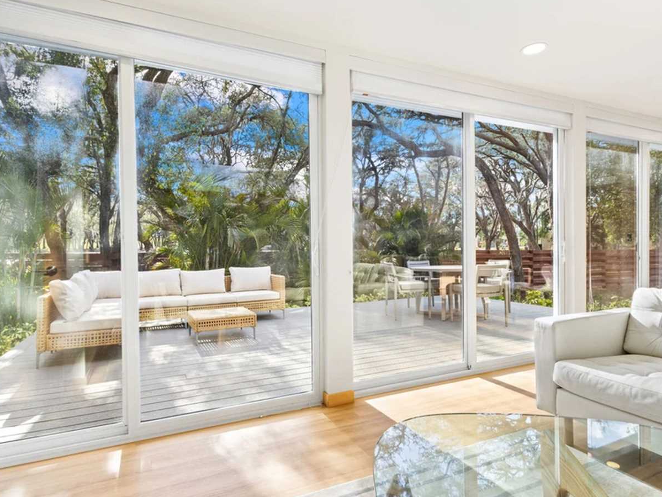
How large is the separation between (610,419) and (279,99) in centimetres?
274

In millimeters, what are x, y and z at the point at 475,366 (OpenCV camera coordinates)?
(1250, 1027, 3624)

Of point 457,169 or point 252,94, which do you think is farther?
point 457,169

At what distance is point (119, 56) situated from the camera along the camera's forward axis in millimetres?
2421

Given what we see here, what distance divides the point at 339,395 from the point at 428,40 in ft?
8.25

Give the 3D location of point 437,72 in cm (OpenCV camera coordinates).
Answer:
(84, -139, 331)

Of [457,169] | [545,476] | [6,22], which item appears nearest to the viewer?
[545,476]

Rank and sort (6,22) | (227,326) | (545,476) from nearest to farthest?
(545,476)
(6,22)
(227,326)

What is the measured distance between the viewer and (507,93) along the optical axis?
11.9ft

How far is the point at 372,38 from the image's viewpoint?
9.30ft

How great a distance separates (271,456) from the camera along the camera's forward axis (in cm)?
226

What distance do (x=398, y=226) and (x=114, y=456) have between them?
2388 mm

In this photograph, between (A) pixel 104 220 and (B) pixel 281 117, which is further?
(B) pixel 281 117

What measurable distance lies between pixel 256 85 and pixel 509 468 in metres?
2.59

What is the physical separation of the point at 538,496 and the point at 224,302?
2082 millimetres

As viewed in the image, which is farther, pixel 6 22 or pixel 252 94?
pixel 252 94

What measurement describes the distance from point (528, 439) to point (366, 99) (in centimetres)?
248

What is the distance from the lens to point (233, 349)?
2.83 metres

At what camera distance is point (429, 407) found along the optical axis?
9.48 ft

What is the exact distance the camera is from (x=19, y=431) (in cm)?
226

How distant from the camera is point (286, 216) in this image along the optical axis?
2.96m

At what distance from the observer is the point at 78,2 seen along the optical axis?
226 cm

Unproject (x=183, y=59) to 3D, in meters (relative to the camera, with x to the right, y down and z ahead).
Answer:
(-0.89, -1.14, 2.55)
